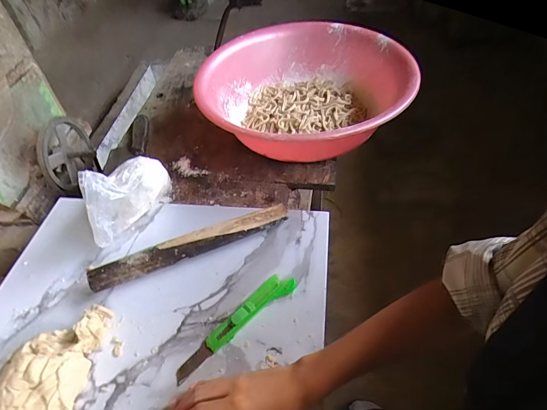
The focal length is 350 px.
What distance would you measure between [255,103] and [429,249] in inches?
55.33

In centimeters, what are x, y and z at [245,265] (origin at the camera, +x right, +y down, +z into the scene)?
(-4.2, 9.1, 52.5)

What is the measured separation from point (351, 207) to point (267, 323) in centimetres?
135.2

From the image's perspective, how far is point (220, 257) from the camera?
533 millimetres

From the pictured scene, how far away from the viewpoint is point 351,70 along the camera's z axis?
79.2 cm

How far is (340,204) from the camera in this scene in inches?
67.80

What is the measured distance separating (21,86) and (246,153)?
2.205ft

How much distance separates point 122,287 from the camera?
51.4cm

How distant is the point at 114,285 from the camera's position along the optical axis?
51.1 centimetres

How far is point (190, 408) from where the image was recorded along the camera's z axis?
0.372m

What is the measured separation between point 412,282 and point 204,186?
1.401 m

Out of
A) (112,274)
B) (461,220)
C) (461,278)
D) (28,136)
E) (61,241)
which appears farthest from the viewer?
(461,220)

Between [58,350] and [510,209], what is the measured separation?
195.3 centimetres

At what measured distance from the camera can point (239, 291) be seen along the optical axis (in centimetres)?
50.2

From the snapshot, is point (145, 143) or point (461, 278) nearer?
point (461, 278)

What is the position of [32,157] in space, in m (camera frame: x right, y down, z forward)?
(-0.655, -0.129, 0.946)

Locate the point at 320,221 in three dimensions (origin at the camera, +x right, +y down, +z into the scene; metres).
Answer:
(0.076, 0.027, 0.566)

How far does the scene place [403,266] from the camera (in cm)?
173.8

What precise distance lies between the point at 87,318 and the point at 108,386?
8.9cm

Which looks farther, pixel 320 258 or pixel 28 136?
pixel 28 136

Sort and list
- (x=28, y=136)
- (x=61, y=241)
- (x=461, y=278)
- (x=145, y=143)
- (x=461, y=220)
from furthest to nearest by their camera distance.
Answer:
1. (x=461, y=220)
2. (x=28, y=136)
3. (x=145, y=143)
4. (x=61, y=241)
5. (x=461, y=278)

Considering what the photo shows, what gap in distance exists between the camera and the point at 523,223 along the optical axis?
69.85 inches

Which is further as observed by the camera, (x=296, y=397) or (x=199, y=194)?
(x=199, y=194)
